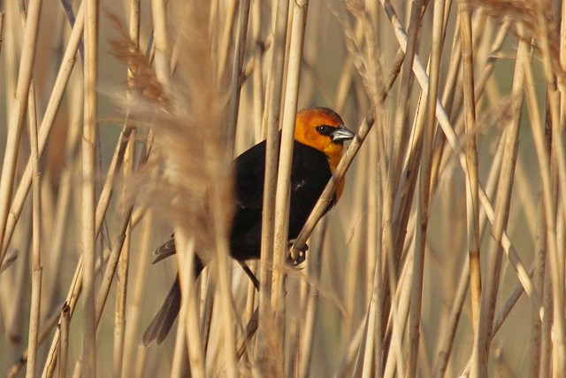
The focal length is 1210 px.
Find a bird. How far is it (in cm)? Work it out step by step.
Location: (248, 197)
Opposite edges: (142, 341), (340, 118)
Size in the image = √((340 − 142)² + (341 − 118)²) = 298 px
True size ≈ 20.5 cm
Distance = focal length × true size ÷ size in the image = 1210 × 20.5 ÷ 298 = 83.2 cm
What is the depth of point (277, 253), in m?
0.571
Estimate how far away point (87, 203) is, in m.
0.586
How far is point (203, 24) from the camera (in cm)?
46.5
